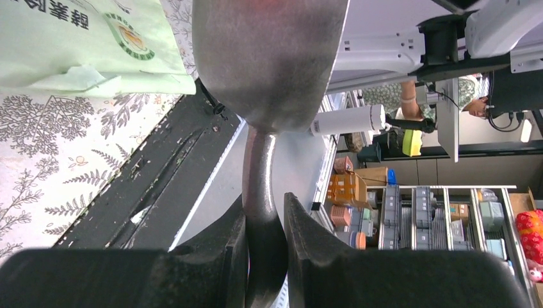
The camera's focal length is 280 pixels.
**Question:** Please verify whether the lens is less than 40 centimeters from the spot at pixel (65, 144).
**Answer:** Yes.

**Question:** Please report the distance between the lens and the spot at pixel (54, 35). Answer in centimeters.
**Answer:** Maybe 18.0 centimeters.

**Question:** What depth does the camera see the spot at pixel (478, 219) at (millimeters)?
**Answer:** 3525 millimeters or so.

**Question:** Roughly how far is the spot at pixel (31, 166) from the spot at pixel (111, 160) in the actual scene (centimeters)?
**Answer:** Around 7.4 centimeters.

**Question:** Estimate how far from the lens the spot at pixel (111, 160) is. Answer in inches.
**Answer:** Roughly 12.4 inches from the viewpoint.

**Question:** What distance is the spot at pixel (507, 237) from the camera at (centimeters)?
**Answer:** Looks like 326.9 centimeters.

